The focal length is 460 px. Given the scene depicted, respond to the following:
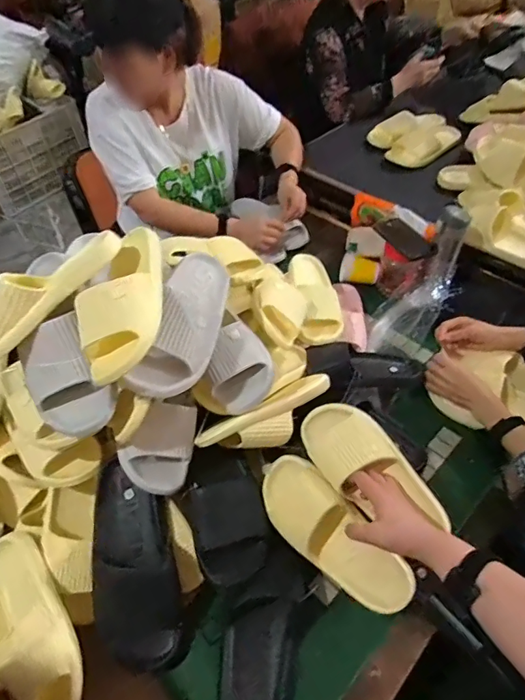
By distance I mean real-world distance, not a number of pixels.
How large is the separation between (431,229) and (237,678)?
38.61 inches

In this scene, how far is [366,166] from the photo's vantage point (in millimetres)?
1514

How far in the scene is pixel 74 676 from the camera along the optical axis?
0.59m

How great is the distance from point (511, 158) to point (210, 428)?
1.15 metres

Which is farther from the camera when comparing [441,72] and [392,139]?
[441,72]

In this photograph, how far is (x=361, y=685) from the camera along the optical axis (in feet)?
2.11

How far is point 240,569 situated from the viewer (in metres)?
0.67

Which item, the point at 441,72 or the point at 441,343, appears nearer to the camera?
the point at 441,343

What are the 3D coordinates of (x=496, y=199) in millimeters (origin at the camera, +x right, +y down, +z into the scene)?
(610, -391, 1206)

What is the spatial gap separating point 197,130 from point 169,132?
7.7cm

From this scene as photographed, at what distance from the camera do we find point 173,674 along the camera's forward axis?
62.5 cm

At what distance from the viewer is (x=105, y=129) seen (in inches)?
48.36

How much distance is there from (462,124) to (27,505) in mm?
1869

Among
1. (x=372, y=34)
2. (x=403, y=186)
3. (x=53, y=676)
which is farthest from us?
(x=372, y=34)

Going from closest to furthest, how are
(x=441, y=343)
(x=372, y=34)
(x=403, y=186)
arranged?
1. (x=441, y=343)
2. (x=403, y=186)
3. (x=372, y=34)

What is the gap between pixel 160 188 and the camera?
1.32m

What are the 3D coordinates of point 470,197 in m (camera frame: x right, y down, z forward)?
(0.576, -0.422, 1.284)

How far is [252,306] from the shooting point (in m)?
0.86

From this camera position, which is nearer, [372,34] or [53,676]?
[53,676]

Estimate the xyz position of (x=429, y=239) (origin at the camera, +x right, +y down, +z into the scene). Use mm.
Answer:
(399, -262, 1107)

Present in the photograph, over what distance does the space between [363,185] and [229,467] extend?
1.14 m

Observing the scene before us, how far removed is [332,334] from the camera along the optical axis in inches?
38.12

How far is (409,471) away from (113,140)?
1.10 meters
